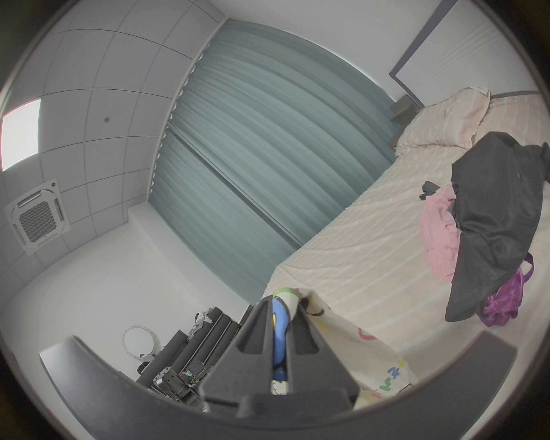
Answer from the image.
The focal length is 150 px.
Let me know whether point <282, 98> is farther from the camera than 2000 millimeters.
no

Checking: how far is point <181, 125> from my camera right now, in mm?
Somewhere near 1600 millimeters.

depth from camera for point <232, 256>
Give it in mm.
The camera is 2085 millimeters from point <232, 256>.

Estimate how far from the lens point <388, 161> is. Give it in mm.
I'd estimate 1071 millimeters.

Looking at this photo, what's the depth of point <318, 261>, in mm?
Somewhere near 859 millimeters.

